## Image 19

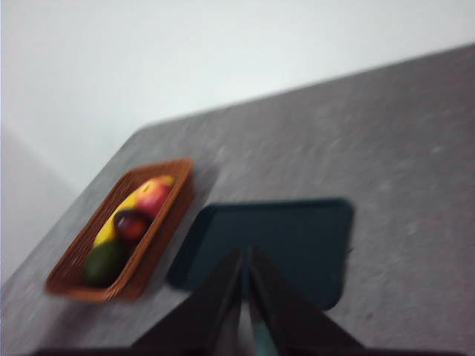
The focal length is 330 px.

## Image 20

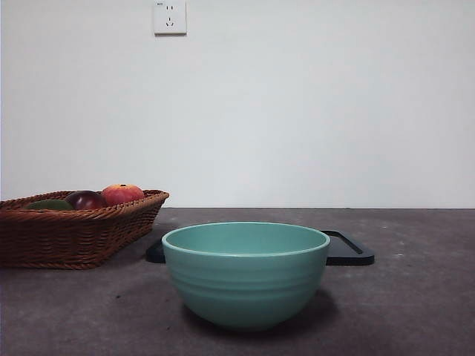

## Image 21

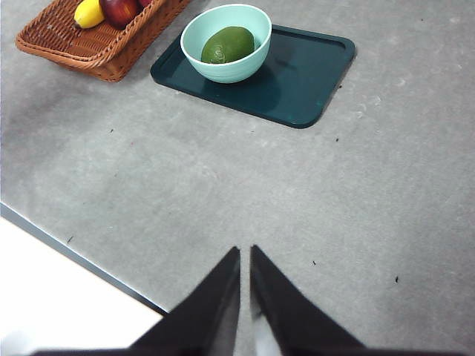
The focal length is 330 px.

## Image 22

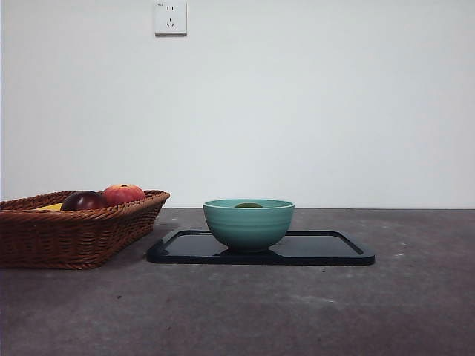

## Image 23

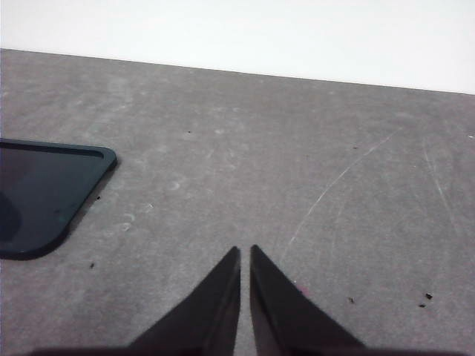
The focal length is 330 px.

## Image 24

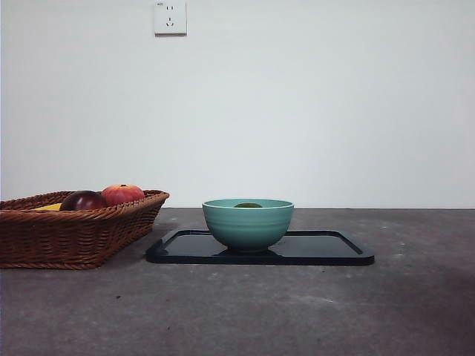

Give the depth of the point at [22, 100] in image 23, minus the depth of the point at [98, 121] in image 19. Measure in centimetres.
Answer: -62 cm
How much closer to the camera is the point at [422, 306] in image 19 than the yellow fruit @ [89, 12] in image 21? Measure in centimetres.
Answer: 22 cm
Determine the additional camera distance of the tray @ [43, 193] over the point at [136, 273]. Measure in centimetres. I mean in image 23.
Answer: about 6 cm
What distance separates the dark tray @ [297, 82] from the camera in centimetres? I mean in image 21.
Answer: about 45 cm
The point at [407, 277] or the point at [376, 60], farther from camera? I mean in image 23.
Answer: the point at [376, 60]
